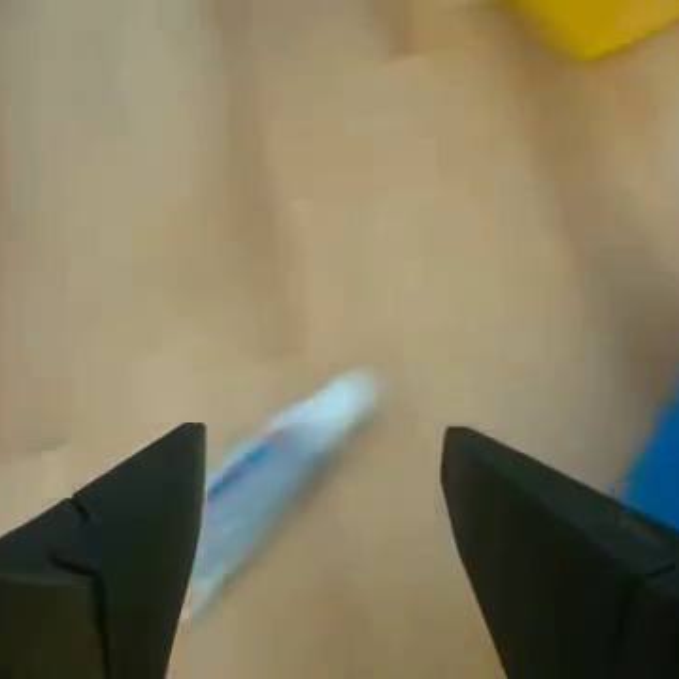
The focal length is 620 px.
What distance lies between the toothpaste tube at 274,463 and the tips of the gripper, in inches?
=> 3.6
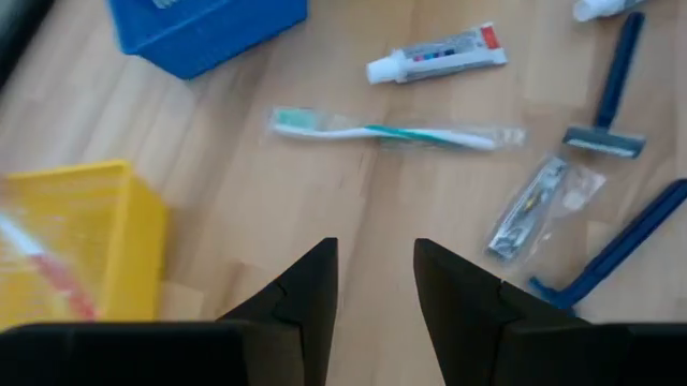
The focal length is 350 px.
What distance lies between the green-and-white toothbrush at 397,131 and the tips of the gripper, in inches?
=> 6.0
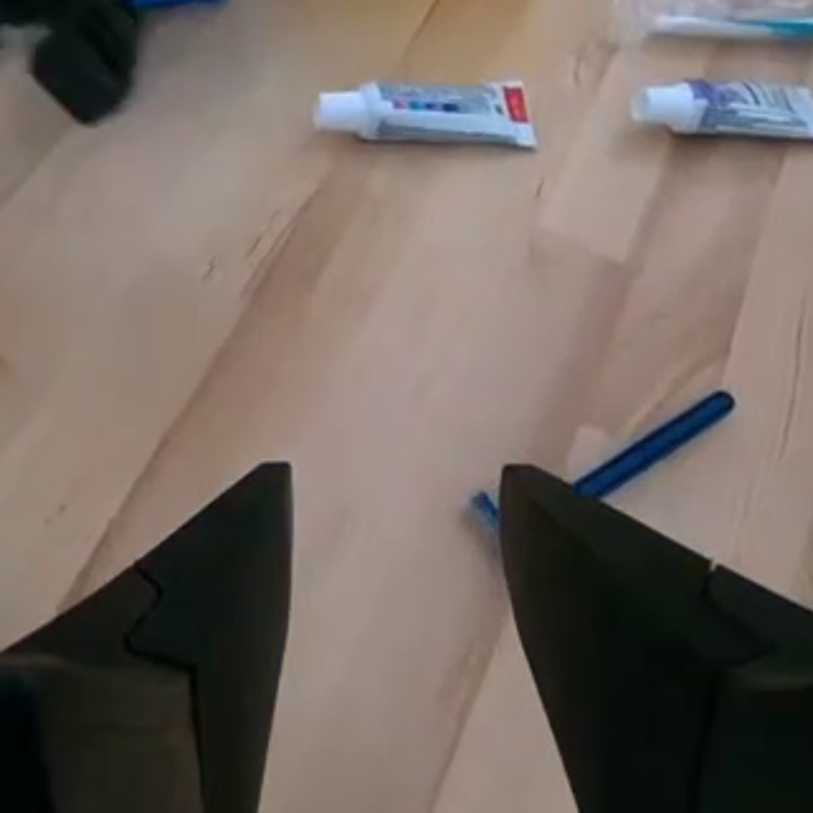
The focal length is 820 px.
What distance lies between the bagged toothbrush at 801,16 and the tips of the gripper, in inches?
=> 17.0
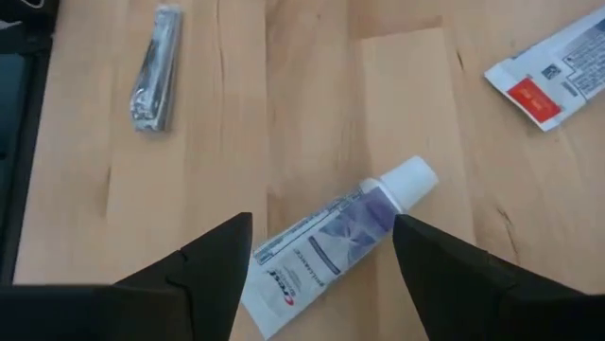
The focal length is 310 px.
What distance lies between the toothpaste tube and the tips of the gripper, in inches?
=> 0.7
